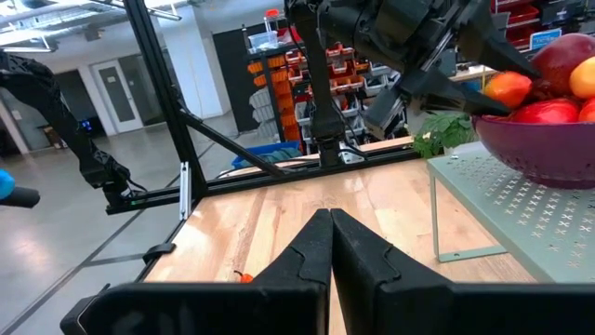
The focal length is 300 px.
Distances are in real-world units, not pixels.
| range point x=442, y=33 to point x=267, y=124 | 8.9 feet |
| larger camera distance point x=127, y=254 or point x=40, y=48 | point x=40, y=48 |
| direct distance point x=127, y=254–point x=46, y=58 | 13.3 feet |
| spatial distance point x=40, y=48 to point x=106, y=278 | 14.0 feet |
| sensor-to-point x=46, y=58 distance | 14.8 feet |
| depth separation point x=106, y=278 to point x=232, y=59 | 8.0 feet |
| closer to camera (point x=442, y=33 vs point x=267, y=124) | point x=442, y=33 |
